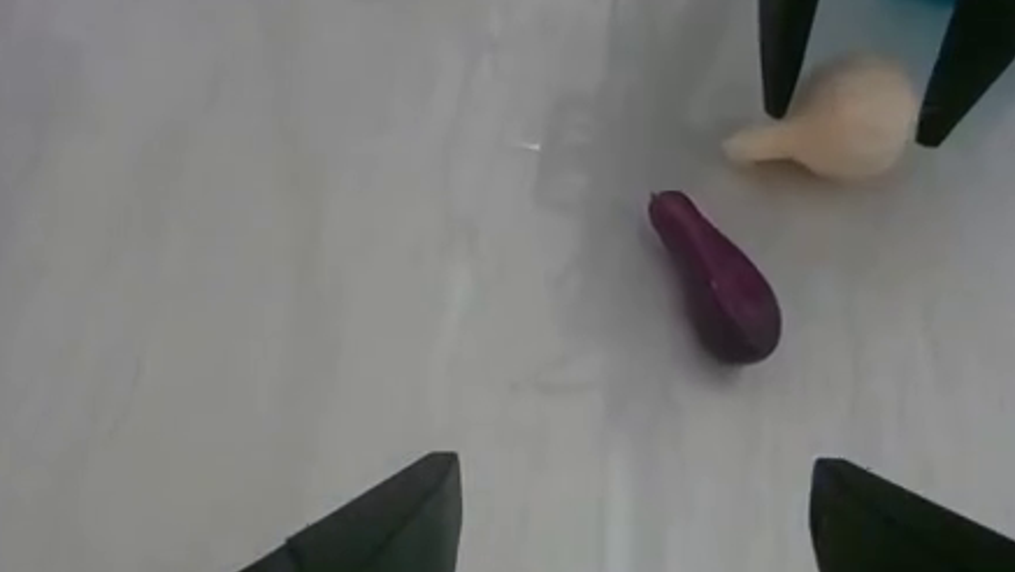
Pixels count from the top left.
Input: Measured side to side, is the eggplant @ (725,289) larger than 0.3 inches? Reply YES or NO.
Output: YES
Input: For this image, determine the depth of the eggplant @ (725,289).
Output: 8.8 inches
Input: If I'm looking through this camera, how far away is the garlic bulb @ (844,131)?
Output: 10.0 inches
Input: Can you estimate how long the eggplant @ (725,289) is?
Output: 2.2 inches
